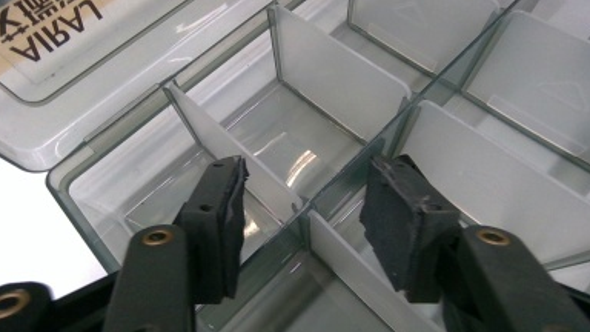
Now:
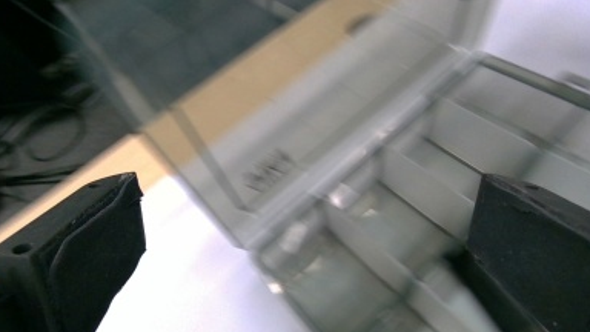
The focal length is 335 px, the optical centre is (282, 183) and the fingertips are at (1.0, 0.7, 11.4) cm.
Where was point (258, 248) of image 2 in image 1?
[53, 164]
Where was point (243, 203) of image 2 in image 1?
[4, 84]
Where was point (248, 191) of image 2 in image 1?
[3, 55]
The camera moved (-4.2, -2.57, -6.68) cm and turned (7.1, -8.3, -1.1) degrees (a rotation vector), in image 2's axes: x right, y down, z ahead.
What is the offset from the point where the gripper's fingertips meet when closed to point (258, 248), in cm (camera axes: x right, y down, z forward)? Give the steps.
Match in image 1: (53, 164)
Lens distortion: small
Corrected for the turn = (53, 164) rotated by (-7.1, 8.3, 1.1) degrees = (118, 202)
Parallax in x = 118 - 258 = -140 px
Pixels from centre = 118 - 282 = -164 px
Depth = (focal length * move right - pixels from centre * move ahead) / parallax = (335 * (-4.2) - (-164) * (-6.68)) / (-140) = (-1407 - 1095.52) / (-140) = -2502.52 / (-140) = 17.9 cm
Right of the camera = (x - centre x) * depth / focal length = (258 - 282) * 17.9 / 335 = -1.3 cm
Down from the camera = (y - centre y) * depth / focal length = (248 - 183) * 17.9 / 335 = 3.5 cm
From the fingertips = (right, down, depth) - fingertips = (-1.3, 3.5, 17.9) - (1.0, 0.7, 11.4) = (-2.3, 2.8, 6.5) cm
Between the fingers? no
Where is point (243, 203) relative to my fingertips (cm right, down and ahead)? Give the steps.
Match in image 1: (4, 84)
Lens distortion: small
Corrected for the turn = (4, 84) rotated by (-7.1, 8.3, 1.1) degrees = (85, 131)
Parallax in x = 85 - 243 = -158 px
Pixels from centre = 85 - 282 = -197 px
Depth = (focal length * move right - pixels from centre * move ahead) / parallax = (335 * (-4.2) - (-197) * (-6.68)) / (-158) = (-1407 - 1315.96) / (-158) = -2722.96 / (-158) = 17.2 cm
Right of the camera = (x - centre x) * depth / focal length = (243 - 282) * 17.2 / 335 = -2.0 cm
Down from the camera = (y - centre y) * depth / focal length = (203 - 183) * 17.2 / 335 = 1.0 cm
From the fingertips = (right, down, depth) - fingertips = (-2.0, 1.0, 17.2) - (1.0, 0.7, 11.4) = (-3.0, 0.3, 5.8) cm
Between the fingers? no
